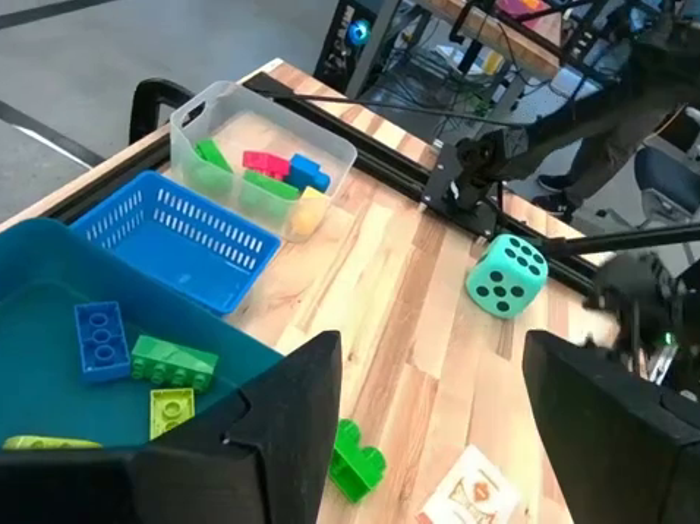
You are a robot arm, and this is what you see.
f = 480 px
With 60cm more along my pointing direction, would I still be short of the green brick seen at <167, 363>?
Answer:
nope
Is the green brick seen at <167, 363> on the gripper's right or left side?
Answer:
Pretty sure it's left.
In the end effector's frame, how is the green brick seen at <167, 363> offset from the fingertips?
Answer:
Move 19.4cm to the left, 14.8cm down and 23.0cm forward.
